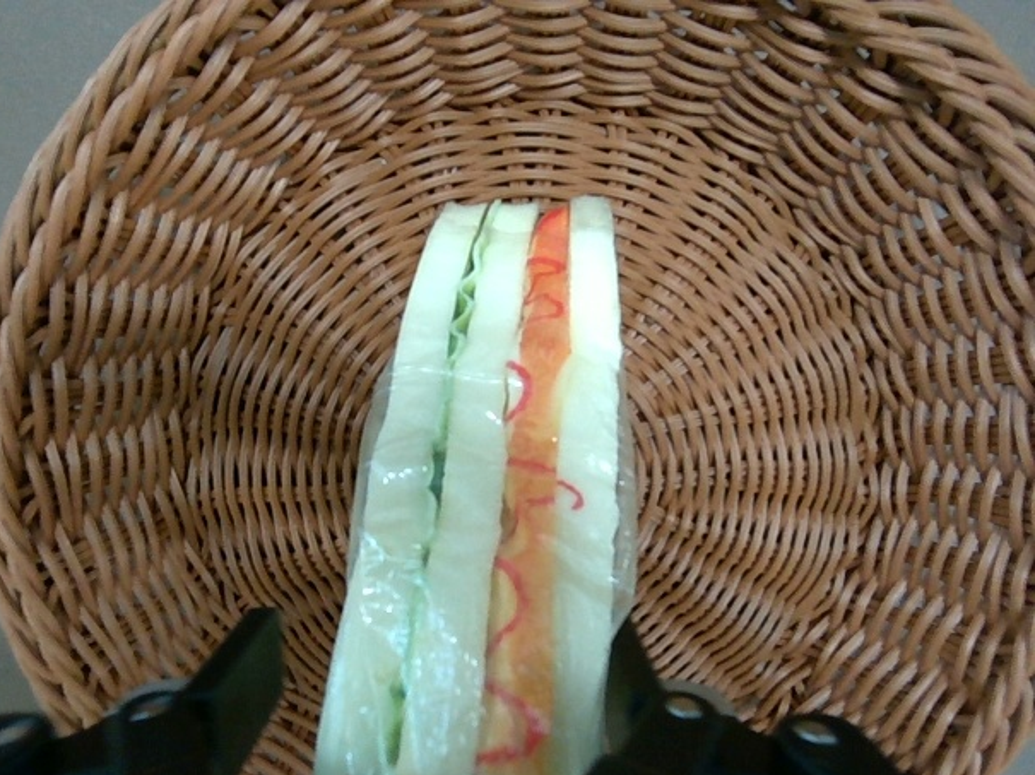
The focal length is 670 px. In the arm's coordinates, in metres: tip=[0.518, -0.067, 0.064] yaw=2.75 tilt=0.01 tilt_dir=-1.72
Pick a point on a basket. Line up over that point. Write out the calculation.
Basket: at (813, 166)
Going straight down, the gripper lands at: (443, 631)
Error right in the image ≈ 0.101 m
Error up in the image ≈ 0.117 m
Image right, in the arm's axes = (cos(yaw), sin(yaw)) = (cos(2.75), sin(2.75)) = (-0.924, 0.382)
Image up, in the arm's axes = (-sin(yaw), cos(yaw)) = (-0.382, -0.924)
Move = error right · image right + error up · image up = 0.101 · (-0.924, 0.382) + 0.117 · (-0.382, -0.924) = (-0.138, -0.070) m
New position = tip + move = (0.518, -0.067) + (-0.138, -0.070) = (0.380, -0.137) m
Length of the move = √((-0.138)² + (-0.070)²) = 0.155 m
Lined up already (within 0.02 m)? 0.155 ≥ 0.02, so no
